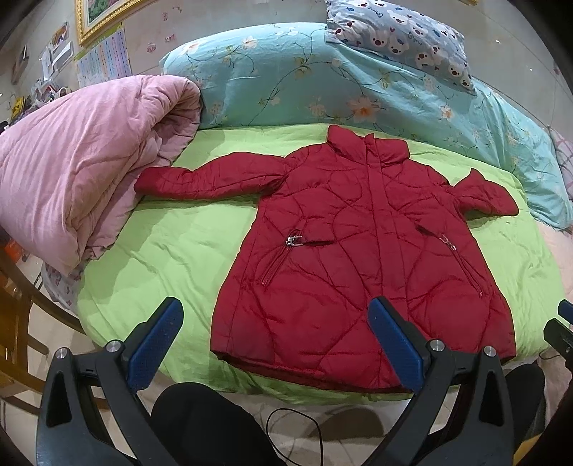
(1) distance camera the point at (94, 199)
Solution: 36.4 cm
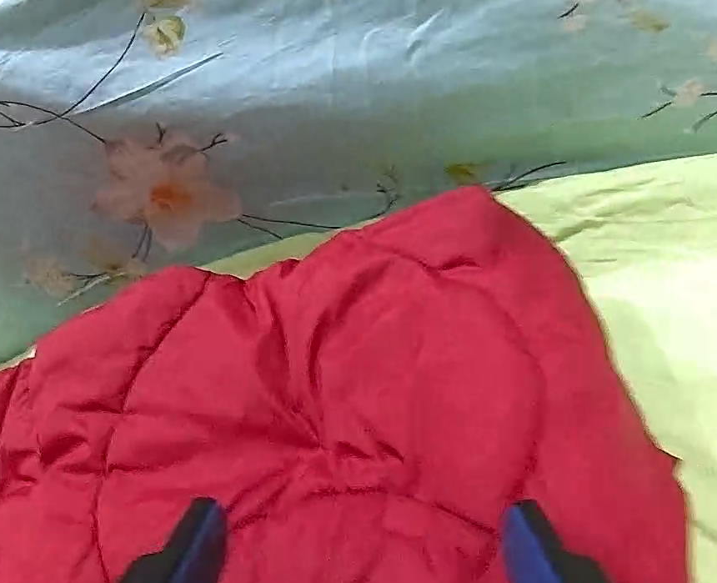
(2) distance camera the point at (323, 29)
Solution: 27.2 cm
